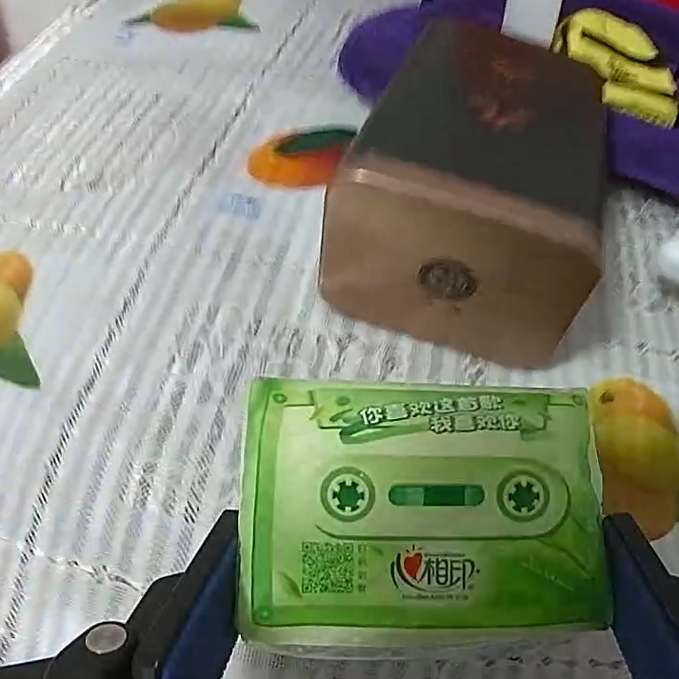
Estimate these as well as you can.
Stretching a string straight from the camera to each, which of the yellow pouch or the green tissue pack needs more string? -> the yellow pouch
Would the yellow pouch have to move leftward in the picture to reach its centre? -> yes
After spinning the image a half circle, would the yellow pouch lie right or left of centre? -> left
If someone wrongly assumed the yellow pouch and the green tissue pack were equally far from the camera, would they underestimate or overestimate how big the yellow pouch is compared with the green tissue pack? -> underestimate
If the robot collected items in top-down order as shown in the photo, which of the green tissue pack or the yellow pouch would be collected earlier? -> the yellow pouch
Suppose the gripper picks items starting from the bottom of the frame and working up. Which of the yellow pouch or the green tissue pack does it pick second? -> the yellow pouch
